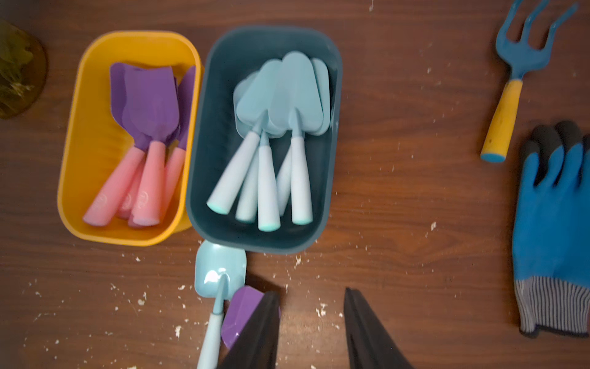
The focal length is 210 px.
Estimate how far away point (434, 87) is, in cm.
30.0
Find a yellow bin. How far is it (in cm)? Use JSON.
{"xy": [99, 142], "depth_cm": 28.6}
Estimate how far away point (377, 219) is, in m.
0.29
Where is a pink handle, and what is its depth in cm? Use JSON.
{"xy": [101, 212], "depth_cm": 25.4}
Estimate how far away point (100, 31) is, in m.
0.35
